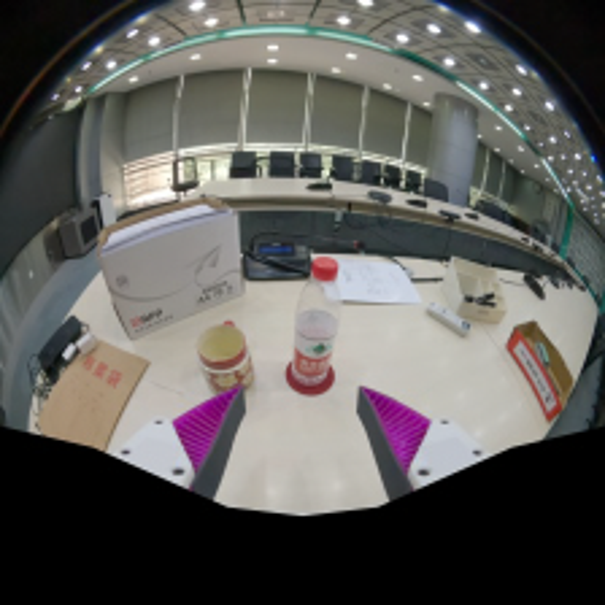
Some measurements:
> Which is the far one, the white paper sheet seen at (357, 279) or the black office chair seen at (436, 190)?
the black office chair
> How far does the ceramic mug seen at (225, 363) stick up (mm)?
95 millimeters
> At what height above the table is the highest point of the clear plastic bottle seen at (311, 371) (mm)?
231 millimeters
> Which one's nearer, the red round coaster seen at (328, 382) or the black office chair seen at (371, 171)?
the red round coaster
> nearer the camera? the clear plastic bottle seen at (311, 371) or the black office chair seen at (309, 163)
the clear plastic bottle
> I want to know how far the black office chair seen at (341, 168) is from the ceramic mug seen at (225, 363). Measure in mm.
4705 millimeters
